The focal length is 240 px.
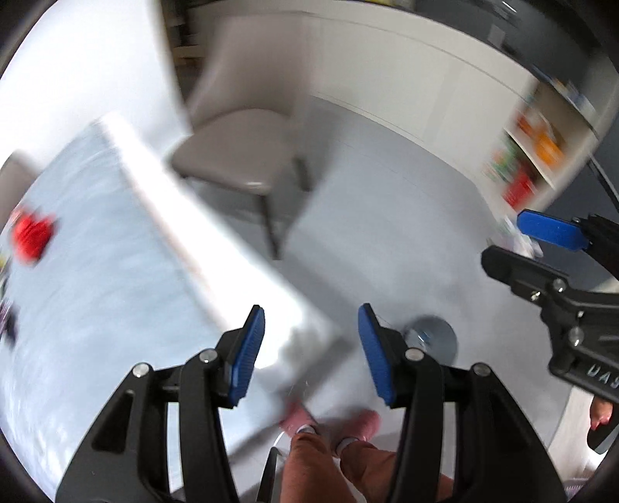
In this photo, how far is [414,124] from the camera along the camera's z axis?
1369 mm

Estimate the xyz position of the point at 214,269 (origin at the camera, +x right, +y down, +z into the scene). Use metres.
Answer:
(-0.087, 0.015, 0.201)

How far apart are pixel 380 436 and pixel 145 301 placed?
3.132 feet

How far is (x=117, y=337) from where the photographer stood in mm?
153

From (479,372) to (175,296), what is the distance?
0.209 metres

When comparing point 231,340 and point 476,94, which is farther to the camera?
point 476,94

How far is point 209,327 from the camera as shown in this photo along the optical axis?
0.167m

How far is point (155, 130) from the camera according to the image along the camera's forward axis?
971 millimetres

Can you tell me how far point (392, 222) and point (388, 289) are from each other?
35.8 centimetres

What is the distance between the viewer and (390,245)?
1.076 m

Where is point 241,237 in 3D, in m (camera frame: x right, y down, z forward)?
(-0.324, -0.066, 1.075)

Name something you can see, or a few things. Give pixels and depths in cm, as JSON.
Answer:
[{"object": "grey chair", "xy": [248, 155], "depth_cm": 70.6}]

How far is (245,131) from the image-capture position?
765mm

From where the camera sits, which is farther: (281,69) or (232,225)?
(232,225)

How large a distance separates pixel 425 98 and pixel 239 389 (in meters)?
1.674

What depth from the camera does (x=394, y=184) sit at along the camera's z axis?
1.261 metres

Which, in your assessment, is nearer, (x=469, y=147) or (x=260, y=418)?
(x=260, y=418)

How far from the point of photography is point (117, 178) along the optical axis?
246 mm
